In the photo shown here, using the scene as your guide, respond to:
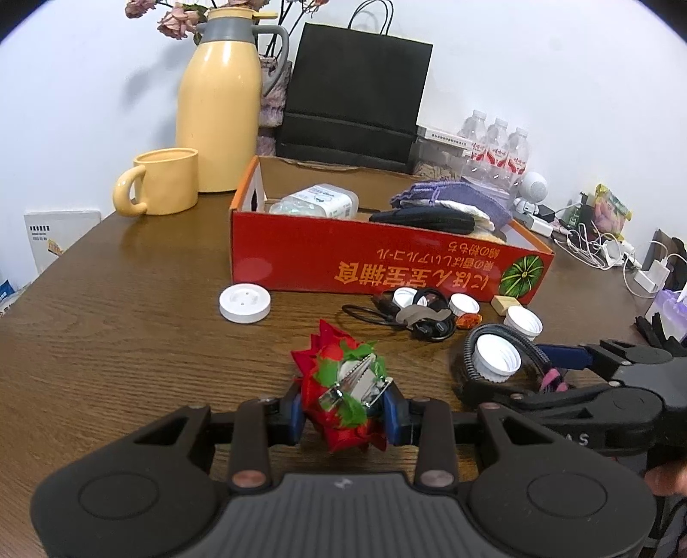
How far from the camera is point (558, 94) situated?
542 mm

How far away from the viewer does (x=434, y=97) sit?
58.7 centimetres

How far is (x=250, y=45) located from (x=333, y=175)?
262mm

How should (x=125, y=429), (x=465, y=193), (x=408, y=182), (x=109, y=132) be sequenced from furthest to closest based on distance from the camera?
1. (x=109, y=132)
2. (x=408, y=182)
3. (x=465, y=193)
4. (x=125, y=429)

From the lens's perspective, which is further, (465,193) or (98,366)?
(465,193)

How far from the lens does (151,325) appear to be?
209 mm

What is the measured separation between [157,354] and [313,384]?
13.1 cm

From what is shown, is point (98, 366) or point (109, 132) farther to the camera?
point (109, 132)

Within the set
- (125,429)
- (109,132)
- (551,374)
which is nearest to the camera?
(125,429)

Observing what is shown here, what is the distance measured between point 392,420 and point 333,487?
5.3 centimetres

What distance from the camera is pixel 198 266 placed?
279 millimetres

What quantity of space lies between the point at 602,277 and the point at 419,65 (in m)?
0.565

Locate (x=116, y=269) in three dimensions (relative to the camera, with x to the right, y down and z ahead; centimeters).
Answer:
(-22.5, -4.0, 25.4)

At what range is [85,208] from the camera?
683 mm

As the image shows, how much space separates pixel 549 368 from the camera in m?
0.218

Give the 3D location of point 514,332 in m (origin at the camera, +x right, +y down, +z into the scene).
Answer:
(0.143, 0.019, 0.242)

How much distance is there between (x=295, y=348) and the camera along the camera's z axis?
219 mm

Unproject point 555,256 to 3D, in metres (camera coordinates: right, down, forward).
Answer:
(0.417, -0.107, 0.525)

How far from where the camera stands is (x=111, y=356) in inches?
6.96

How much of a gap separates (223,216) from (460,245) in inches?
11.45

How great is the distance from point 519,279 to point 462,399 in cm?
17.2

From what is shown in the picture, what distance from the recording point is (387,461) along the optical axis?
16.2 centimetres

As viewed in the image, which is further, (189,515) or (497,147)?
(497,147)
